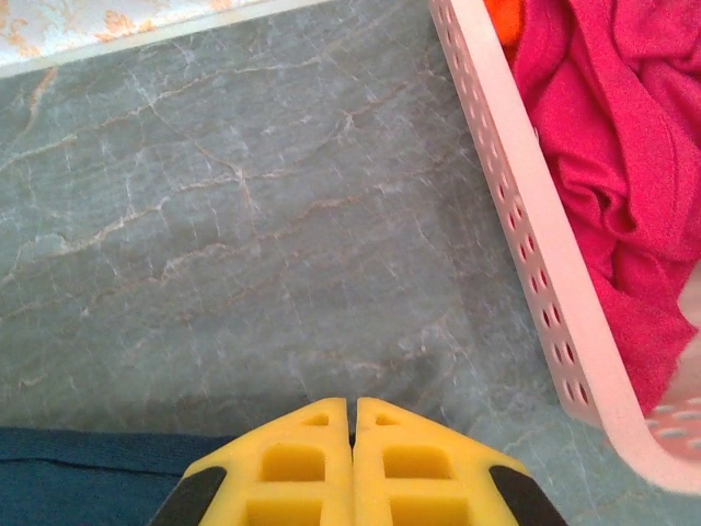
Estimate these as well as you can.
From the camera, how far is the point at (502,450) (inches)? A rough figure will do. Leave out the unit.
7
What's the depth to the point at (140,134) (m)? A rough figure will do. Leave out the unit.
0.26
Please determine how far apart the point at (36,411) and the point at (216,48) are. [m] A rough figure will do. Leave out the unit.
0.23
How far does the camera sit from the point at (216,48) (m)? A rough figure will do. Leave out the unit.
0.27
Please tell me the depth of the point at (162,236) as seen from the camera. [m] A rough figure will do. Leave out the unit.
0.24
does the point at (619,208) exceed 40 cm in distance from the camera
no
